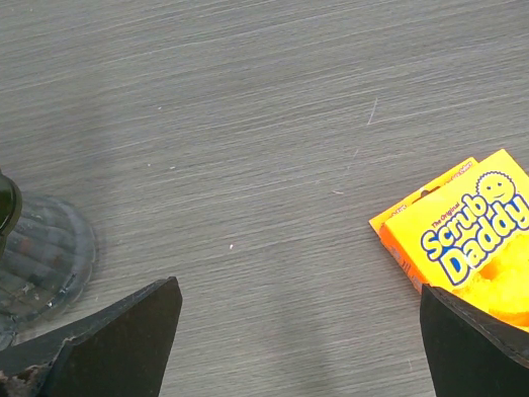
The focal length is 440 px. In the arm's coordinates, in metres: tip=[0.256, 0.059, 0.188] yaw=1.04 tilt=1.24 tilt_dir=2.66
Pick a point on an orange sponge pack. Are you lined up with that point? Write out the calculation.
Orange sponge pack: at (479, 238)
Spot straight below the gripper: (330, 352)
Error right in the picture ≈ 0.103 m
Error up in the picture ≈ 0.070 m
Picture right, in the arm's axes = (cos(yaw), sin(yaw)) = (cos(1.04), sin(1.04)) = (0.506, 0.862)
Picture up, in the arm's axes = (-sin(yaw), cos(yaw)) = (-0.862, 0.506)
Move = error right × picture right + error up × picture up = 0.103 × (0.506, 0.862) + 0.070 × (-0.862, 0.506) = (-0.008, 0.124) m
New position = tip + move = (0.256, 0.059) + (-0.008, 0.124) = (0.248, 0.183) m
Distance to move = √((-0.008)² + 0.124²) = 0.124 m
Lined up (within 0.02 m)? 0.124 ≥ 0.02, so no
